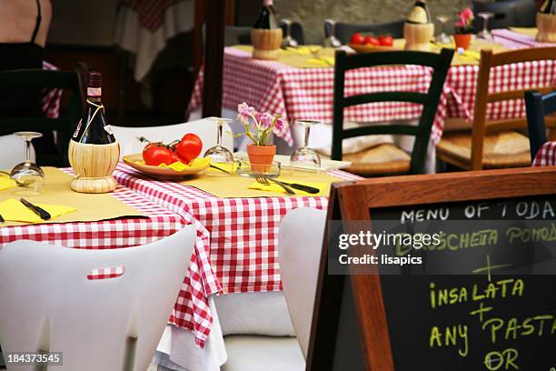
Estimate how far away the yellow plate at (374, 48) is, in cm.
746.7
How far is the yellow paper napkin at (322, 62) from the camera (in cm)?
689.2
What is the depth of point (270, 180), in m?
3.937
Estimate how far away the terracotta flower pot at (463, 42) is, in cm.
791.9
